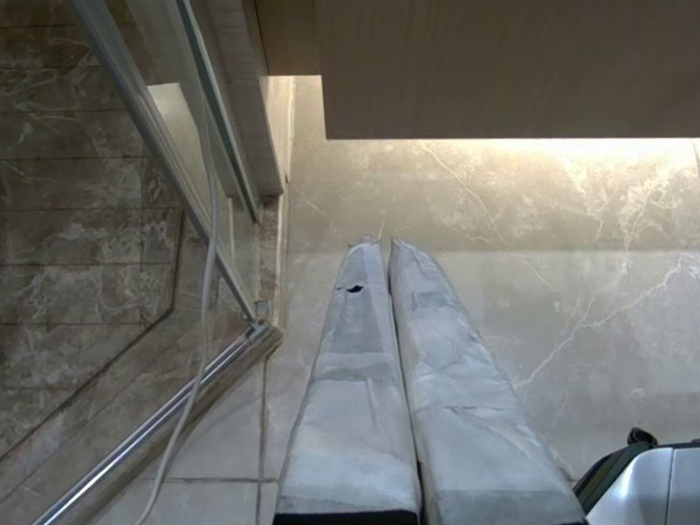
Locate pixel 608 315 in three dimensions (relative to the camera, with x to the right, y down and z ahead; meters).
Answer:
(0.310, 0.066, 0.719)

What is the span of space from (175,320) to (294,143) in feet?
0.945

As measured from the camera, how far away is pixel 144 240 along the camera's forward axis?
715mm

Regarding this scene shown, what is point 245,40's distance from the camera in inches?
19.26

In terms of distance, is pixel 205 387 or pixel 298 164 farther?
pixel 298 164

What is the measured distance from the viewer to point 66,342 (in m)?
0.647

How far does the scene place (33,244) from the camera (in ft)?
2.300

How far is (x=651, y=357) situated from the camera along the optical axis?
0.701 m

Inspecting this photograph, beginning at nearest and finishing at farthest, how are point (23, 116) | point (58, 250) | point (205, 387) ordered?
point (205, 387) < point (58, 250) < point (23, 116)

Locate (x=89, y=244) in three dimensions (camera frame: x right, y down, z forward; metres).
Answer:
(-0.322, -0.020, 0.706)

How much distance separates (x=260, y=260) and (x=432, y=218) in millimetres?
229

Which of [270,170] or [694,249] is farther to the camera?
[694,249]

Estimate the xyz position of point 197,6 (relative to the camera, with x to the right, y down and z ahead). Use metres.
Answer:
(-0.114, -0.187, 0.436)

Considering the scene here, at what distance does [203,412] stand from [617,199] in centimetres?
58.6

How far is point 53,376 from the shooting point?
0.629 m

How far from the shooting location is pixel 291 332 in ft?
2.270

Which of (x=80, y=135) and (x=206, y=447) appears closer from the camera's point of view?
(x=206, y=447)

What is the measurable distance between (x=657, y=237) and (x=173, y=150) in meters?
0.644

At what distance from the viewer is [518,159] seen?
2.625ft

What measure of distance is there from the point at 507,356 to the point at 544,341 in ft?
0.163

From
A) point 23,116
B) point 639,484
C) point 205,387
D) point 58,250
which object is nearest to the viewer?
point 639,484

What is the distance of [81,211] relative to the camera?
72.6 cm

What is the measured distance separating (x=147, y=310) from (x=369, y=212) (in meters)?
0.299
